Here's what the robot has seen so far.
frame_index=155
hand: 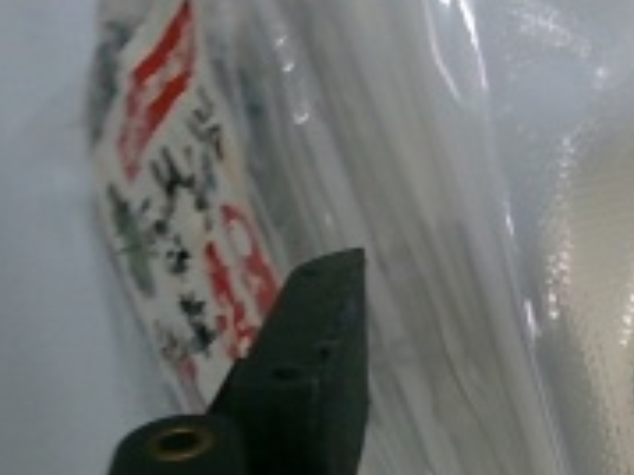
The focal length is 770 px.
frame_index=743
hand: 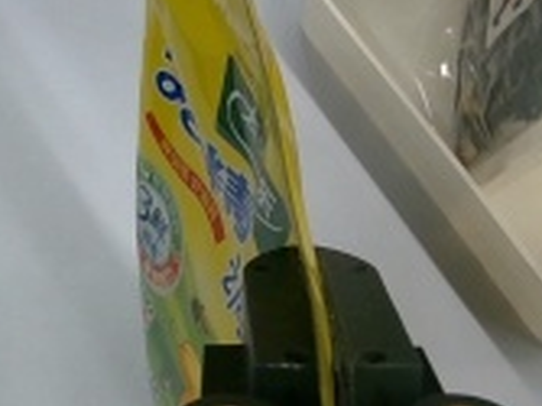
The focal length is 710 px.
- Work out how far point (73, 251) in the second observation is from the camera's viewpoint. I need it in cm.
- The scene depth at point (73, 251) in the second observation is 31 centimetres.
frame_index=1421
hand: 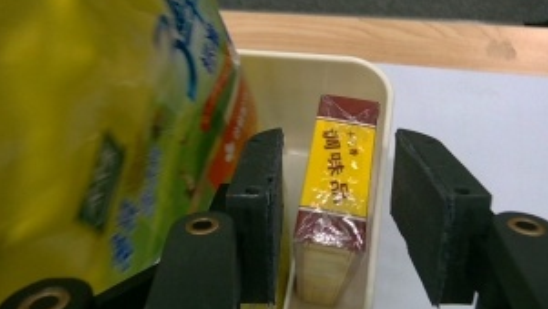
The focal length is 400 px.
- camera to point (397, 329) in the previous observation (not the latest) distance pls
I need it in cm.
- Point (397, 329) in the previous observation (not the latest) lies at roughly 9 centimetres from the camera.
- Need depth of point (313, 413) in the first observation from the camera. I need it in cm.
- The camera sees point (313, 413) in the first observation at a depth of 7 centimetres.
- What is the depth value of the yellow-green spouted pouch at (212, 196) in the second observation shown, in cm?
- Seen from the camera, the yellow-green spouted pouch at (212, 196) in the second observation shown lies at a depth of 15 centimetres.
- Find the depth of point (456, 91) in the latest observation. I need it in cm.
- Point (456, 91) in the latest observation appears at a camera distance of 29 centimetres.
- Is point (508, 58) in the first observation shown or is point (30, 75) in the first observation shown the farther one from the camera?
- When point (508, 58) in the first observation shown and point (30, 75) in the first observation shown are compared by camera distance, the farther is point (30, 75) in the first observation shown.
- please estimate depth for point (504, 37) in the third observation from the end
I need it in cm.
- The camera is separated from point (504, 37) in the third observation from the end by 9 centimetres.
